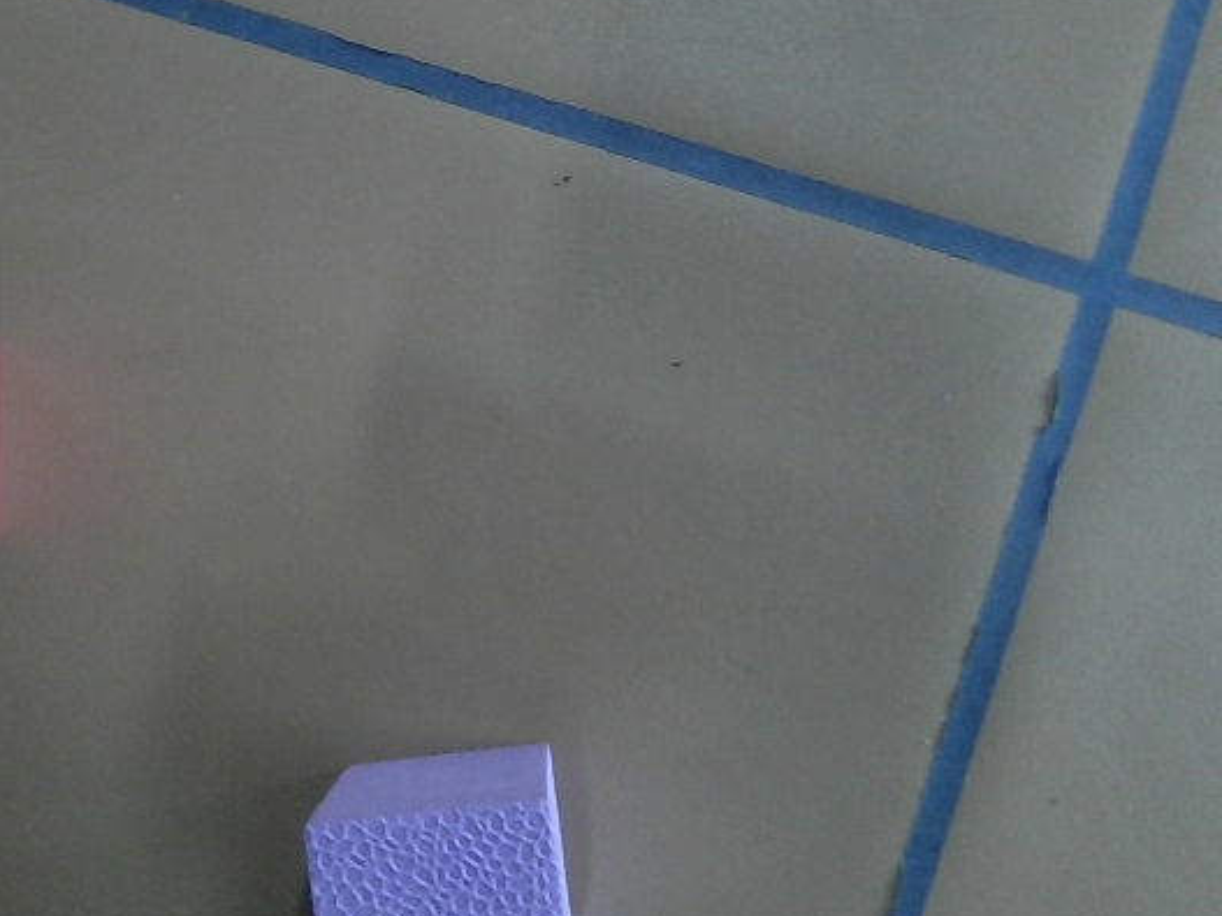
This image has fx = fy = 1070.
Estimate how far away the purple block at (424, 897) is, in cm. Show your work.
True size ≈ 6.0 cm
Opposite edges: (316, 910), (565, 881)
Size in the image = √((565 − 316)² + (910 − 881)²) = 251 px
Distance = focal length × true size / size in the image = 1070 × 6.0 / 251 = 25.6 cm
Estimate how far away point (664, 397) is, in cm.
31.7
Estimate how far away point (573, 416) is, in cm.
31.9
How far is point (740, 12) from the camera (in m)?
0.32
